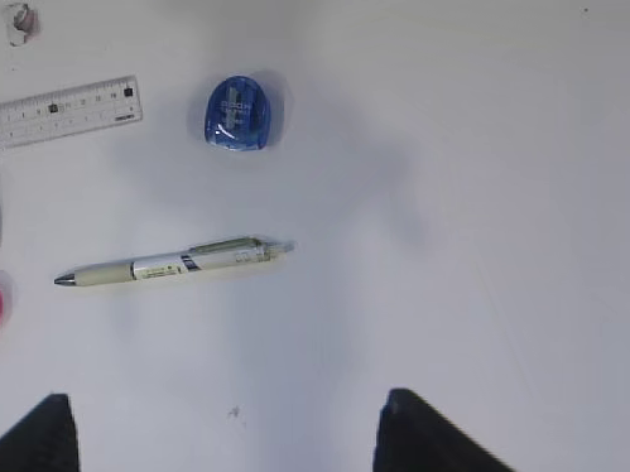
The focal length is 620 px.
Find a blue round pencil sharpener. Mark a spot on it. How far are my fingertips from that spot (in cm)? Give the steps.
Where the fingertips would meet: pixel (222, 409), depth ≈ 12.1 cm
Blue round pencil sharpener: pixel (239, 110), depth ≈ 35.4 cm
Forward = object depth - fingertip depth = 35.4 - 12.1 = 23.3 cm
Right of the fingertips ≈ 0.7 cm
Down from the fingertips ≈ -12.2 cm
Distance = √(forward² + right² + down²) = √(23.3² + 0.7² + (-12.2)²) = 26.3 cm
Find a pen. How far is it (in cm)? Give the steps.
Pixel: (241, 251)
Edge pixels: (55, 279), (290, 244)
Apparent size = √((290 - 55)² + (279 - 244)²) = 238 px
True size ≈ 15.0 cm
Distance from the camera = focal length × true size / apparent size = 620 × 15.0 / 238 = 39.1 cm
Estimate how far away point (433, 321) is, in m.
0.346
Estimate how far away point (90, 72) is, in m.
0.397
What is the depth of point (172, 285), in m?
0.382
